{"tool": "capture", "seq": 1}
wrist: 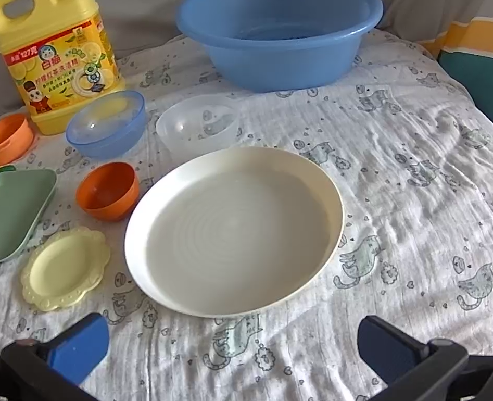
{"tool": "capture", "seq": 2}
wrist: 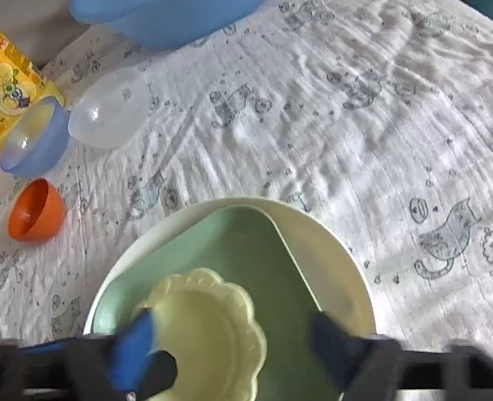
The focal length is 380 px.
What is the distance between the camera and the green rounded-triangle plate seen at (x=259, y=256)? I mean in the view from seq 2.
21.9 centimeters
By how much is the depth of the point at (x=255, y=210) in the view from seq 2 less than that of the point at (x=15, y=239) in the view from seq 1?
15.2 centimeters
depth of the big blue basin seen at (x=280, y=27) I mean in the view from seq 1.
59.5 centimeters
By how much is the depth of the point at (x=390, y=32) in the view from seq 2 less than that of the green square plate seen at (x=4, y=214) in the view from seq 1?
12.0 centimeters
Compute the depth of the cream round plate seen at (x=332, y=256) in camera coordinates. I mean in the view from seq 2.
19.1 centimeters
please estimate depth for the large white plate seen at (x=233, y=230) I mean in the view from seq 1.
34.2 centimeters
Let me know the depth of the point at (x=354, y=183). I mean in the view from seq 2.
23.0 centimeters
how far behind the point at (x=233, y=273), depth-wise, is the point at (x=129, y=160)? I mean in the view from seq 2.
12.2 centimeters
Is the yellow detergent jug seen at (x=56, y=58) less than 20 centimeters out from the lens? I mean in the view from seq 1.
no
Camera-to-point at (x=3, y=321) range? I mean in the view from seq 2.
31.4 centimeters
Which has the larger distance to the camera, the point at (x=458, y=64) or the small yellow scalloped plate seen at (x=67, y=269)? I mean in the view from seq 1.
the point at (x=458, y=64)
